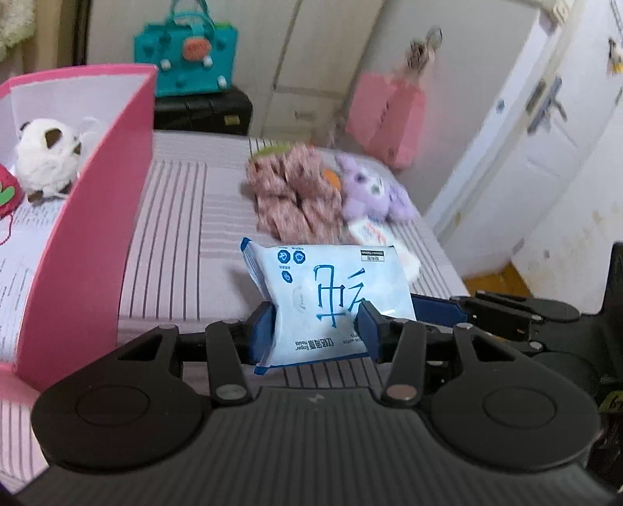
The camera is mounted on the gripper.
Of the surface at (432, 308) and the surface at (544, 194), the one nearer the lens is the surface at (432, 308).
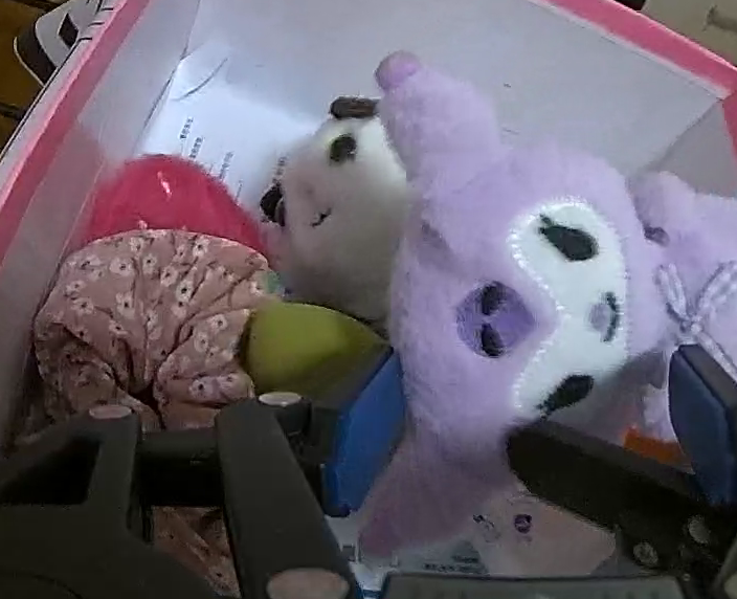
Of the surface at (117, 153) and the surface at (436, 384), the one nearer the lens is the surface at (436, 384).
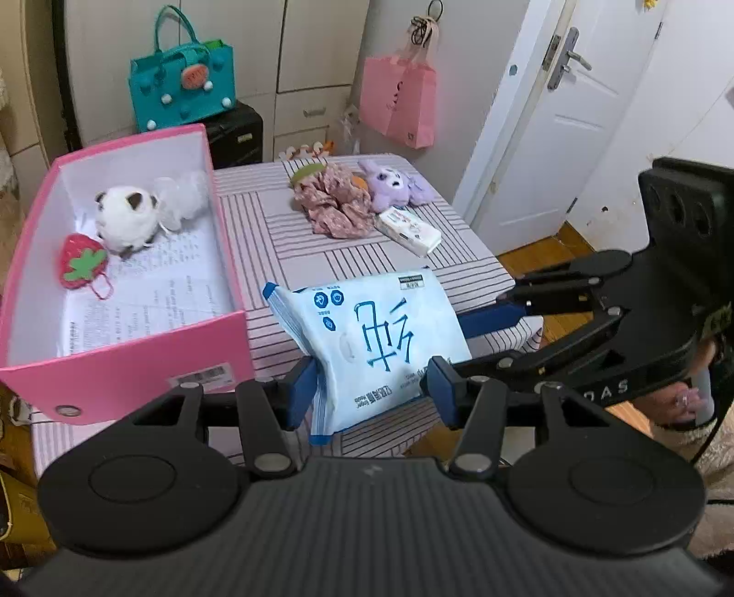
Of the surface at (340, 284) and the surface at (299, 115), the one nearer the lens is the surface at (340, 284).
